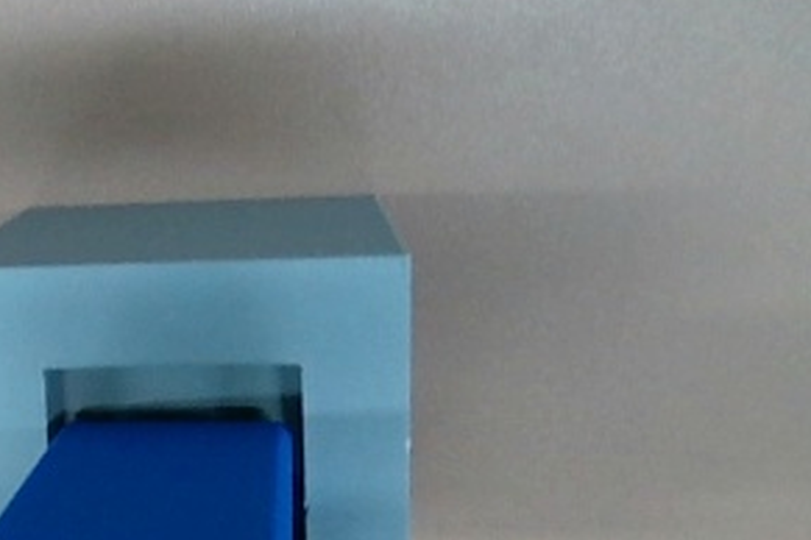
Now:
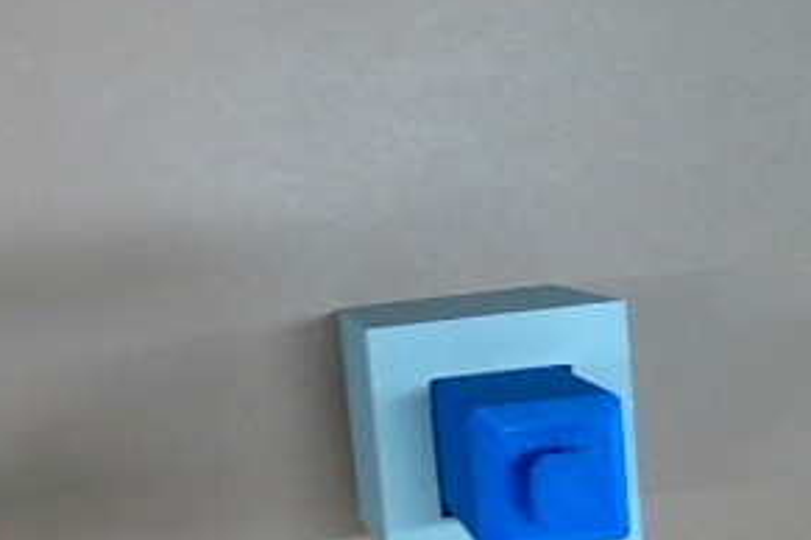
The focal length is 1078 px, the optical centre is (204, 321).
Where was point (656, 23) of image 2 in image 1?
out of view
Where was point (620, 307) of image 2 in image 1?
[404, 272]
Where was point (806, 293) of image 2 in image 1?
[800, 244]
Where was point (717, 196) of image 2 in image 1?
[668, 67]
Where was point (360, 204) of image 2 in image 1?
[62, 41]
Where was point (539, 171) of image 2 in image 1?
[364, 2]
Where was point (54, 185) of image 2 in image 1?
out of view
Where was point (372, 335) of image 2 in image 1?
out of view
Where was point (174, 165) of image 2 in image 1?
out of view
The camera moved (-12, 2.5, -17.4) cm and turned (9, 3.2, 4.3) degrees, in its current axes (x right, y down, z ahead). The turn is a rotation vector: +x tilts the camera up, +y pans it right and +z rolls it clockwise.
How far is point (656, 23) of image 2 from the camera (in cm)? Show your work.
In image 1: out of view, so can't triangulate
Estimated depth ≈ 44.4 cm
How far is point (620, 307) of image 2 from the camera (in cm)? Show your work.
In image 1: (404, 272)
Lens distortion: small
Corrected for the turn = (404, 272) rotated by (-9, -3.2, -4.3) degrees = (345, 429)
Shift in x = 345 − 620 = -275 px
Pixels from centre = 345 − 204 = 141 px
Depth = (focal length × move right − pixels from centre × move ahead) / shift = (1078 × (-12) − 141 × (-17.4)) / (-275) = (-12936 − (-2453.4)) / (-275) = -10482.6 / (-275) = 38.1 cm
